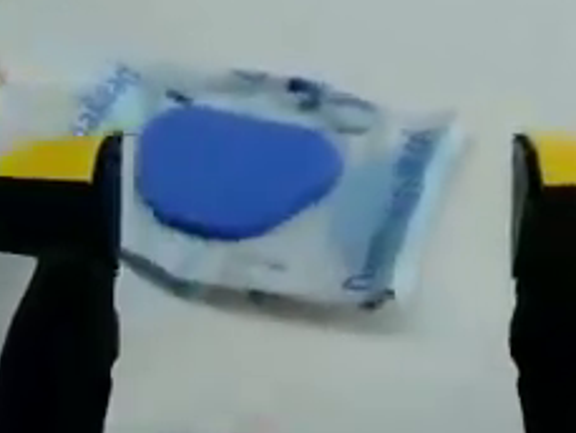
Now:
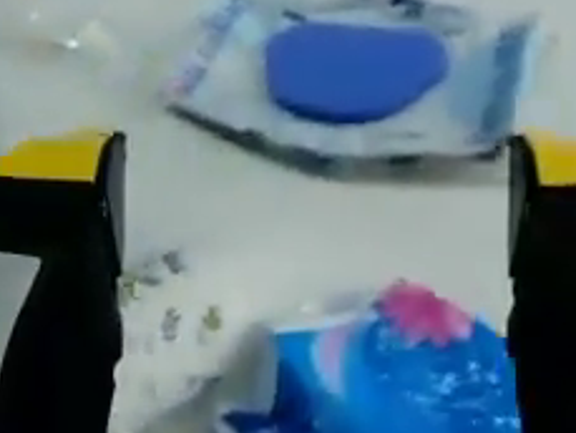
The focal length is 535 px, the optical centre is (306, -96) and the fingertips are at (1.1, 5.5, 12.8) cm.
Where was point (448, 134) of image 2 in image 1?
[319, 271]
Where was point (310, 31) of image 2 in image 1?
[193, 117]
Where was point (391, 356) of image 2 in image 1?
out of view
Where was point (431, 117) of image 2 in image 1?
[305, 243]
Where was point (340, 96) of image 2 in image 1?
[209, 204]
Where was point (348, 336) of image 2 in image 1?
out of view
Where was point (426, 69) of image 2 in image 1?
[313, 176]
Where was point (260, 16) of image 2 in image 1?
[142, 94]
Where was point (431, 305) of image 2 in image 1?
out of view
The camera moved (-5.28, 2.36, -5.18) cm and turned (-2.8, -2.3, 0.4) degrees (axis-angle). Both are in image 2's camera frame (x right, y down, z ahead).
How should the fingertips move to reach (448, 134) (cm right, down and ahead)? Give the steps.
Match in image 1: (319, 271)
Lens distortion: too large to triangulate
Depth by eye ≈ 23.0 cm
Right of the camera ≈ 6.7 cm
Down from the camera ≈ 10.9 cm
Offset = (right, down, depth) − fingertips = (6.7, 10.9, 23.0) − (1.1, 5.5, 12.8) = (5.6, 5.4, 10.2) cm
Would closing now pinch that exact spot? no
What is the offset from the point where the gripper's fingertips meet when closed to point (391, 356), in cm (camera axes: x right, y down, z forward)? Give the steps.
Match in image 1: out of view, so can't triangulate
Depth by eye ≈ 13.9 cm
Right of the camera ≈ 3.0 cm
Down from the camera ≈ 16.2 cm
Offset = (right, down, depth) − fingertips = (3.0, 16.2, 13.9) − (1.1, 5.5, 12.8) = (1.9, 10.7, 1.1) cm
Would closing now pinch that exact spot? no
